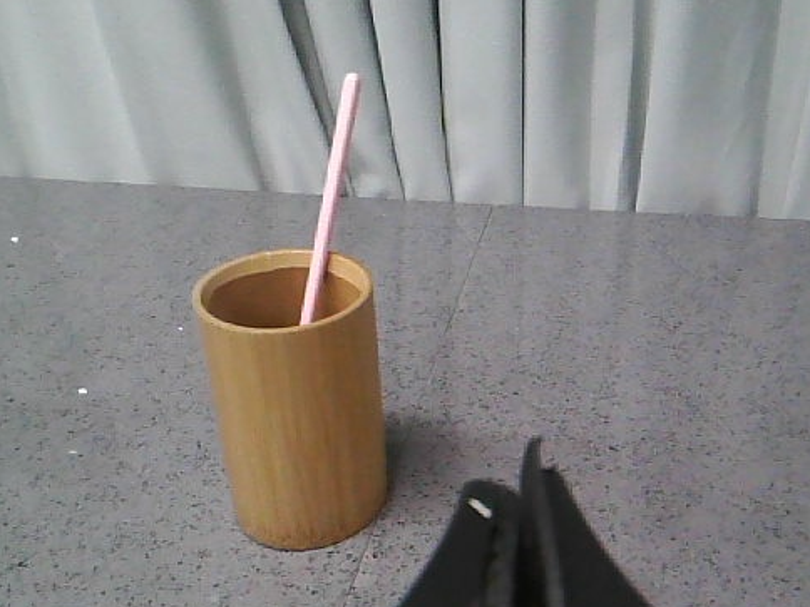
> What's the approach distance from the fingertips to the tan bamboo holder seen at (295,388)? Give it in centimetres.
Roughly 23.4 cm.
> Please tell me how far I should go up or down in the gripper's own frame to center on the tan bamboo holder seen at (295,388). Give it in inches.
It's 3.5 in down in the gripper's frame.
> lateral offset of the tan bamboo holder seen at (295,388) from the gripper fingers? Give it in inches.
It's 3.8 in left.
